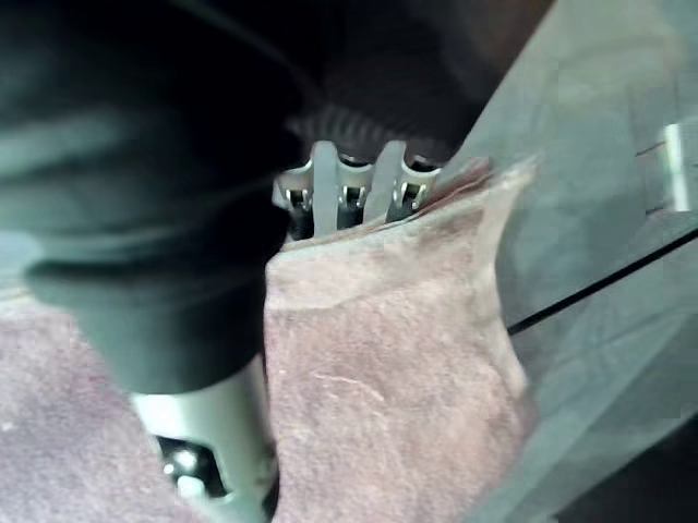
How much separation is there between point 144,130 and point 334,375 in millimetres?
216

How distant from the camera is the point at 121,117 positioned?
0.04 m

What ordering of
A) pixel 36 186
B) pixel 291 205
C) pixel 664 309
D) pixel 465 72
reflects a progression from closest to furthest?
1. pixel 36 186
2. pixel 465 72
3. pixel 291 205
4. pixel 664 309

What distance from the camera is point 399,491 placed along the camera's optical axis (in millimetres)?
275

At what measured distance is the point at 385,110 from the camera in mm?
73

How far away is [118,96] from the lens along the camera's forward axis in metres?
0.04

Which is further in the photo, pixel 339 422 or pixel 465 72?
pixel 339 422

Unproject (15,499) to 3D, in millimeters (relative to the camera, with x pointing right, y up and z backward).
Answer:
(-217, -152, -210)

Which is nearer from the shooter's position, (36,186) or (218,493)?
(36,186)

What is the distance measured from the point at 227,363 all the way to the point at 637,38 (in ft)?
1.46

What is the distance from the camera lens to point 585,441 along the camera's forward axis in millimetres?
352

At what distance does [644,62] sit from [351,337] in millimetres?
375

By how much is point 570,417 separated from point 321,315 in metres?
0.30

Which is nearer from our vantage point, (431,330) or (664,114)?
(431,330)

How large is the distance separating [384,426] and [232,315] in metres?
0.23

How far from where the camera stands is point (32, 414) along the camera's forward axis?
0.21m

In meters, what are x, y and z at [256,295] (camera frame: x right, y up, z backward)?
(-0.017, -0.005, -0.068)

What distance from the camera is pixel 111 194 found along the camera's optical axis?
44 millimetres

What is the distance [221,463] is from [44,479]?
0.787 feet

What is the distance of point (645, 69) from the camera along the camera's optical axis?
0.988ft

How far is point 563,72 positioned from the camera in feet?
0.94

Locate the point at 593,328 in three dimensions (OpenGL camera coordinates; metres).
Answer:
(0.260, -0.057, -0.336)

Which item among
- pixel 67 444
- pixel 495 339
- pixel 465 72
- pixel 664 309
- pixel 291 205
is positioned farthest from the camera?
pixel 664 309
